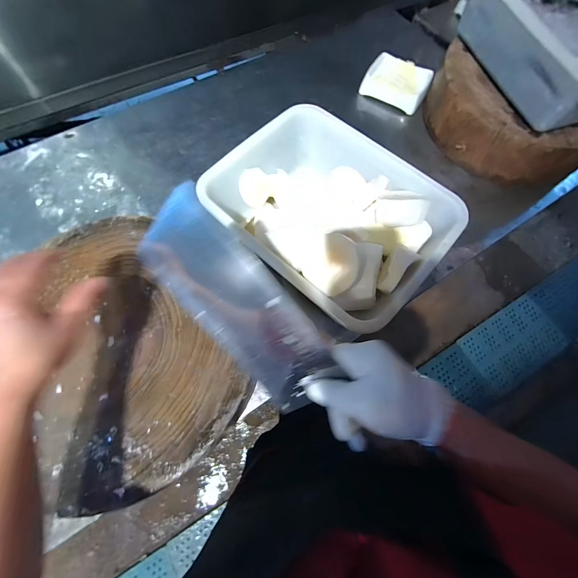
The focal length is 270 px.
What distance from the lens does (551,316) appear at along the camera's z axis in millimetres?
1188

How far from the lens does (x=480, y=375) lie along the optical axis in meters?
1.146

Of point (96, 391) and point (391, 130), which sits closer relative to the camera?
point (96, 391)

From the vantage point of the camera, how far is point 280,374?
27.6 cm

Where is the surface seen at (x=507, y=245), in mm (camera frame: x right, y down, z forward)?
(1066, -210, 1293)

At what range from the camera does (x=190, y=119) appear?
0.655 meters

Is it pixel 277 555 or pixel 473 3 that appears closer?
pixel 277 555

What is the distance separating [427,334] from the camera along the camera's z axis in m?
1.197

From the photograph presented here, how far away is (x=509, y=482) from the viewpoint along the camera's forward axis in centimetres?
22.7

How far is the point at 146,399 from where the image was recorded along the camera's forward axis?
0.352 meters

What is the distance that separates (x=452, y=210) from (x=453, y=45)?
0.459m

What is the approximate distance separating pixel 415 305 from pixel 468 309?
0.225 metres

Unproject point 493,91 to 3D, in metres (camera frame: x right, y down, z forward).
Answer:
(0.421, -0.406, 0.546)

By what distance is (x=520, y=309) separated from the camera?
4.004ft

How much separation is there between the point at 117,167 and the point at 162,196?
0.142 metres

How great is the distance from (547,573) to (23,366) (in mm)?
395

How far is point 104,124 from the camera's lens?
0.655m

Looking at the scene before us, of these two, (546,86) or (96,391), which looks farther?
(546,86)

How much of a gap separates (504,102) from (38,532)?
3.062 ft

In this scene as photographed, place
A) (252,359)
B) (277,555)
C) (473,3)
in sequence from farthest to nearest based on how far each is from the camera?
(473,3) > (252,359) > (277,555)

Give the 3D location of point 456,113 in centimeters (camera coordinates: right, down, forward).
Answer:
(35.4, -37.2, 56.3)

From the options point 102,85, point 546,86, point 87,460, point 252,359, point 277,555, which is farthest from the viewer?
point 102,85

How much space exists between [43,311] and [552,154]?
2.770 ft
